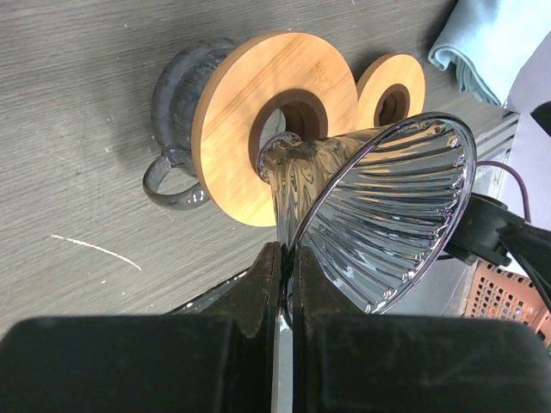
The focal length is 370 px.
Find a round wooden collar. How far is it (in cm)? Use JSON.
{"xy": [285, 73], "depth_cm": 20.7}
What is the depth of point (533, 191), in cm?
73.0
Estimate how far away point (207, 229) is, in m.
0.354
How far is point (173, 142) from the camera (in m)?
0.262
